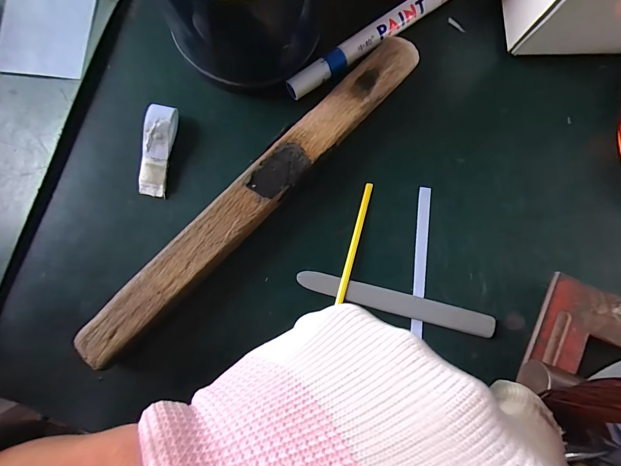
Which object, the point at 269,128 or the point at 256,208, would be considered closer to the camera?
the point at 256,208

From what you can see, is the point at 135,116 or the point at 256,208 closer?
the point at 256,208

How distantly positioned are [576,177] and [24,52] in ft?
1.264

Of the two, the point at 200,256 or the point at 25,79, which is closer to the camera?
the point at 200,256

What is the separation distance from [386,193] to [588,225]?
143 millimetres

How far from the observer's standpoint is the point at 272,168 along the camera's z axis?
20.3cm

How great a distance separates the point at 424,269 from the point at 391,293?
2.8 cm

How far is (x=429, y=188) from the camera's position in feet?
0.738

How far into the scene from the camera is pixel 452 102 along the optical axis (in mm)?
230

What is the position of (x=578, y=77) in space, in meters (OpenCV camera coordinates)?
(0.194, -0.112, 0.233)

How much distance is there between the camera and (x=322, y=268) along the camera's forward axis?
0.728ft

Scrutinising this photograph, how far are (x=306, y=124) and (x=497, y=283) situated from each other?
16.6cm

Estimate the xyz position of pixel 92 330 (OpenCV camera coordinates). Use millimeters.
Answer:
(-125, 56, 192)

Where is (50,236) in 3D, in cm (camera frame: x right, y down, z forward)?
(-17.4, 0.2, 22.4)

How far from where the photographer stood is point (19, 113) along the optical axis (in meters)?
0.226

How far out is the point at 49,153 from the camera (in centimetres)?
22.5

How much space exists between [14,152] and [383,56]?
254mm

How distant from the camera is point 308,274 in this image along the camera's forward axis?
0.218 m

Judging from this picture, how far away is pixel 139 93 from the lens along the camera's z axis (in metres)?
0.226

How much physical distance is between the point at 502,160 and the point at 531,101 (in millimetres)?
50

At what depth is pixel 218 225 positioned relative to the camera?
200 mm
